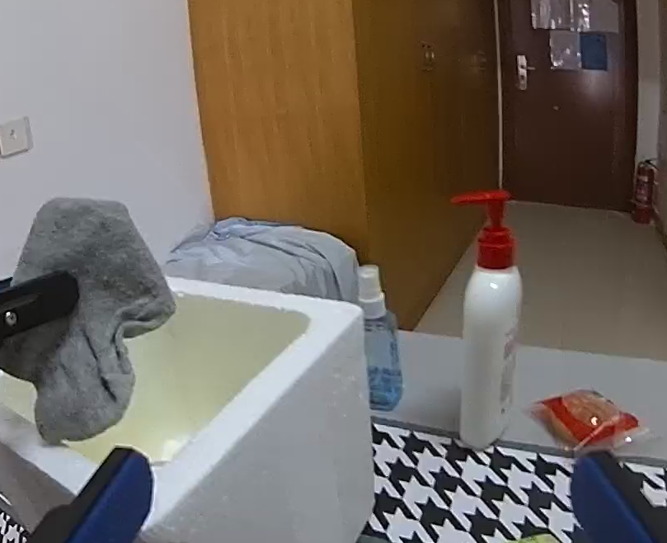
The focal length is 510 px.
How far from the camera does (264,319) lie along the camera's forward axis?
288mm

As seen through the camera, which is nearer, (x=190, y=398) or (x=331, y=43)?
(x=190, y=398)

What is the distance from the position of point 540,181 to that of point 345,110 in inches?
103.04

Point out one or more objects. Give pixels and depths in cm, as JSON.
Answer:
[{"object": "red packet", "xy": [587, 416], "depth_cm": 35.3}, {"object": "houndstooth-covered table", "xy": [484, 488], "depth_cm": 33.0}, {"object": "white pump bottle", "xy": [490, 356], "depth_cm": 33.8}, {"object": "white foam box", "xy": [270, 488], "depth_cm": 19.9}, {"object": "small spray bottle", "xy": [378, 344], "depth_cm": 41.7}]

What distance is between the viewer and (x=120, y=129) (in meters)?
1.329

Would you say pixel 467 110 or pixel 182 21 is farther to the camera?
pixel 467 110

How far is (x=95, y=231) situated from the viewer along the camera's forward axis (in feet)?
0.652

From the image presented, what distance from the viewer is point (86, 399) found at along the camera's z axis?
185 mm

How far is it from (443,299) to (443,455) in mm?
1953

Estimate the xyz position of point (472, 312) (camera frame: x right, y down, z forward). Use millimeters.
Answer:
(94, 27, 336)

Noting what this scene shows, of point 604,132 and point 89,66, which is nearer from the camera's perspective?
point 89,66

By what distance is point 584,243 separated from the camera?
277.8 cm

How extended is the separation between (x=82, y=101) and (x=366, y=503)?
4.213 ft

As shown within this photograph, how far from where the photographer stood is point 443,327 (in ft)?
6.704

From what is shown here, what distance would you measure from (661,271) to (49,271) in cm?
285.4

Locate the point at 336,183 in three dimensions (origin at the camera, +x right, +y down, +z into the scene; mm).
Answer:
(9, -262, 1494)

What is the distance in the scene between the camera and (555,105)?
3.266 m

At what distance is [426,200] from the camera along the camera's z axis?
202.8cm
